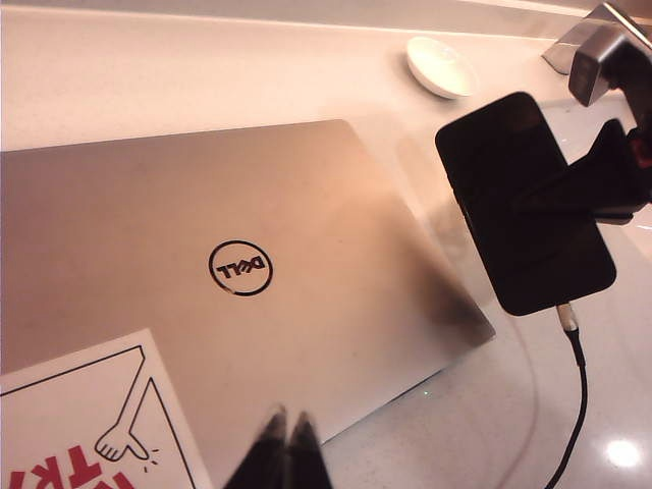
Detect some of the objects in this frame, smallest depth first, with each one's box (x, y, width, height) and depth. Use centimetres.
1. white paper card: [0, 330, 212, 159]; 21.6 cm
2. silver dell laptop: [1, 121, 492, 364]; 29.6 cm
3. small white dish: [406, 37, 72, 62]; 58.5 cm

